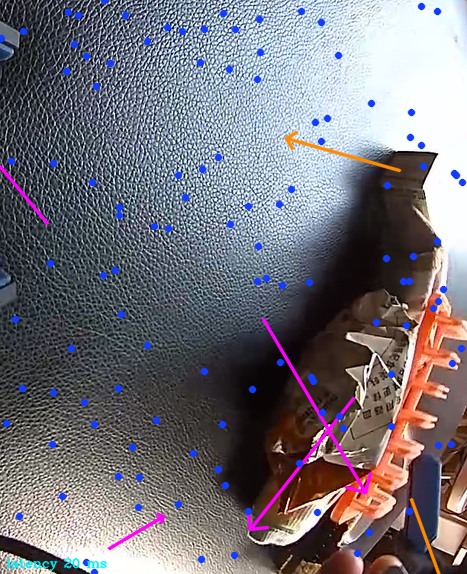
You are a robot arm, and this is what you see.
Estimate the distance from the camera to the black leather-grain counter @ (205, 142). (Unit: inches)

7 inches

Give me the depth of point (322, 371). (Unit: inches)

8 inches

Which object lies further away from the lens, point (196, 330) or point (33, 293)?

point (196, 330)

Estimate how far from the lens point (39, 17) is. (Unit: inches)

4 inches

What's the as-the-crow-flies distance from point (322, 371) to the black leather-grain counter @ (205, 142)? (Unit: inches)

5 inches

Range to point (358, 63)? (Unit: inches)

9 inches

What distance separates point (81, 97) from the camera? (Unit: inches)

5 inches

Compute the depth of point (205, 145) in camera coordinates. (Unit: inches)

7 inches

